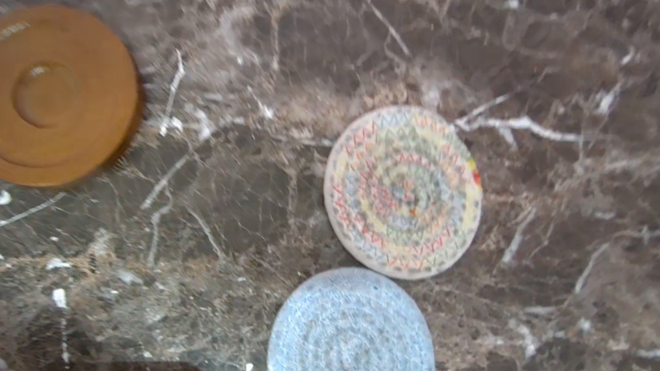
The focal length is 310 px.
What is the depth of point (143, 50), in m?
0.21
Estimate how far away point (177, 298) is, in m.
0.19
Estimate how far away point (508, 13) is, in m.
0.23
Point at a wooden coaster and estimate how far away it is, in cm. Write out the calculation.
Position in the image: (44, 87)
Edge pixels: (3, 18), (85, 176)
Span in pixels = sqrt((85 - 3)^2 + (176 - 18)^2) = 178 px
Real span ≈ 10.9 cm
Depth = focal length * real span / span in pixels = 310 * 10.9 / 178 = 19.0 cm
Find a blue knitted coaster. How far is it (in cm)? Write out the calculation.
Position in the image: (349, 348)
Edge pixels: (268, 366), (434, 366)
Span in pixels = 434 - 268 = 166 px
Real span ≈ 10.4 cm
Depth = focal length * real span / span in pixels = 310 * 10.4 / 166 = 19.4 cm
